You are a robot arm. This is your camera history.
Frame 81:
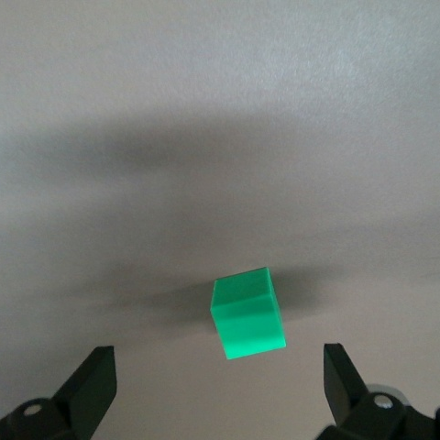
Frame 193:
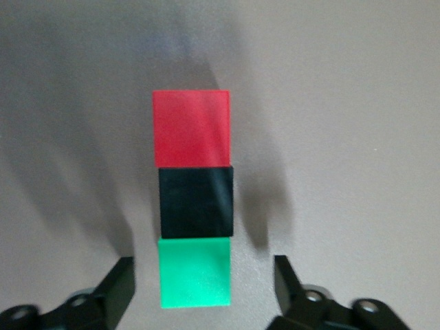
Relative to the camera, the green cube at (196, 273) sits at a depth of 13.2 cm.
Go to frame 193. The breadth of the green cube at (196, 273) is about 3.5 cm.
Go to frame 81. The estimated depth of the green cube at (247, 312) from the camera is 19.1 cm.
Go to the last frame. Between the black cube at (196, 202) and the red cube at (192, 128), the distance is 3.6 cm.
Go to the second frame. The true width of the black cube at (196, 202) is 3.5 cm.
